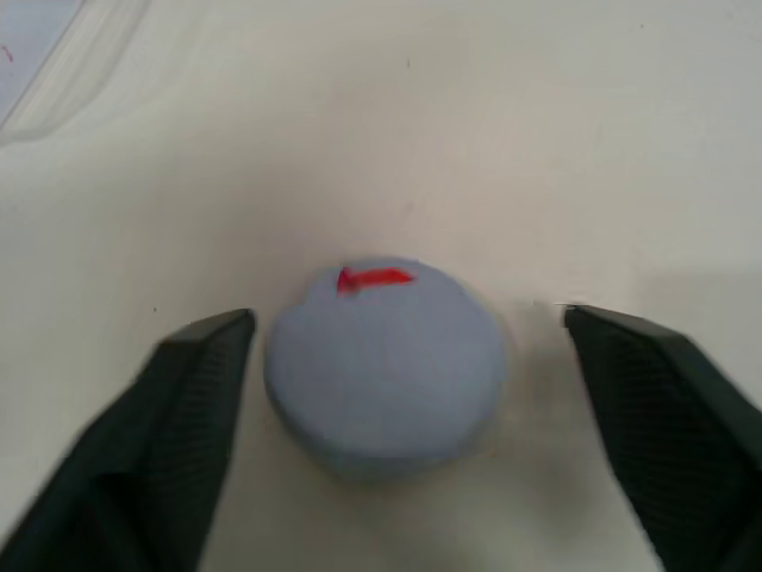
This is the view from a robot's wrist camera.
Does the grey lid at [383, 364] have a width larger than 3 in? nope
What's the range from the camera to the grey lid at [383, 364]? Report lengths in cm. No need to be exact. 9
